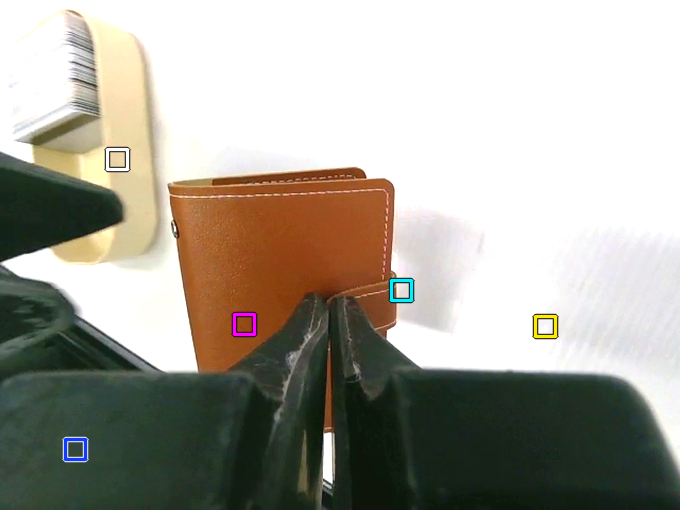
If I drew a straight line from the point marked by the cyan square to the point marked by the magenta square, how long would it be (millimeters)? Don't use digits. One hundred nineteen millimetres
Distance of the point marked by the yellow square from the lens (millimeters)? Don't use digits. Two hundred fourteen millimetres
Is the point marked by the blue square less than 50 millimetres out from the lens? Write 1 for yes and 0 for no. 1
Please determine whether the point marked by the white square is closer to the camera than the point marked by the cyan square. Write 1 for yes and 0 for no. 0
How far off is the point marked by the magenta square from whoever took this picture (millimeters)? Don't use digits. One hundred fifty-three millimetres
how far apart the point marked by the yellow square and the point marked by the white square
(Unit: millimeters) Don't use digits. Two hundred ninety-eight millimetres
